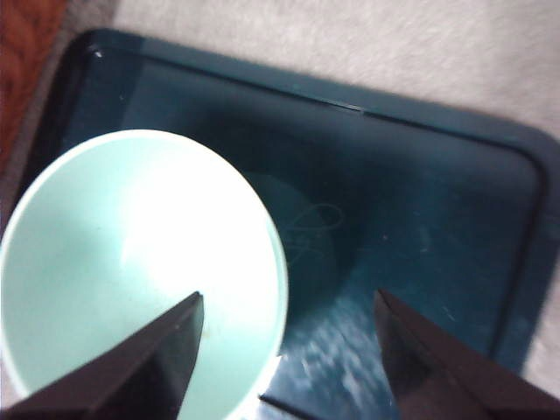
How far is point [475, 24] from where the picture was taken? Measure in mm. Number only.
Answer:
181
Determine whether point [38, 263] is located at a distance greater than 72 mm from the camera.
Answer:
Yep
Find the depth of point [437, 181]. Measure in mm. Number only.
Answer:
176
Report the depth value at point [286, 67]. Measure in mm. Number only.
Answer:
200
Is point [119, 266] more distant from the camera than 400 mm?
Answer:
Nope
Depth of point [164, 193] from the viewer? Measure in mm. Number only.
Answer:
191
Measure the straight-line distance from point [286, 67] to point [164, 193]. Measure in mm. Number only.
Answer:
88
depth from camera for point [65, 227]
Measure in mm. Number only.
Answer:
179
